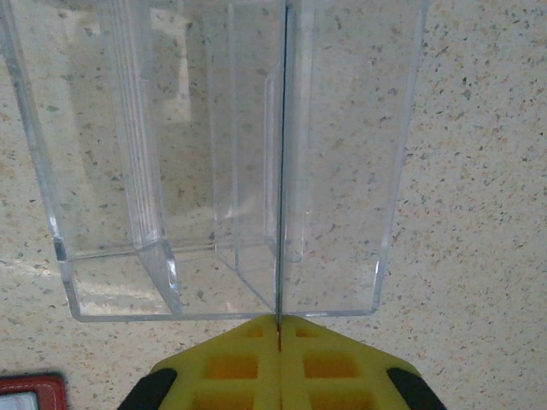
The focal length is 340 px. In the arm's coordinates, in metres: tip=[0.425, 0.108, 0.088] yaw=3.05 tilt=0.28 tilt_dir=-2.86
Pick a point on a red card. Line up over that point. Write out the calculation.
Red card: at (48, 386)
Spot straight below the gripper: (238, 229)
Error right in the image ≈ -0.098 m
Error up in the image ≈ -0.072 m
Image right, in the arm's axes = (cos(yaw), sin(yaw)) = (cos(3.05), sin(3.05)) = (-0.996, 0.091)
Image up, in the arm's axes = (-sin(yaw), cos(yaw)) = (-0.091, -0.996)
Move = error right × image right + error up × image up = -0.098 × (-0.996, 0.091) + (-0.072) × (-0.091, -0.996) = (0.104, 0.063) m
New position = tip + move = (0.425, 0.108) + (0.104, 0.063) = (0.529, 0.171) m
Length of the move = √(0.104² + 0.063²) = 0.122 m
Lined up before moving (within 0.02 m)? 0.122 ≥ 0.02, so no
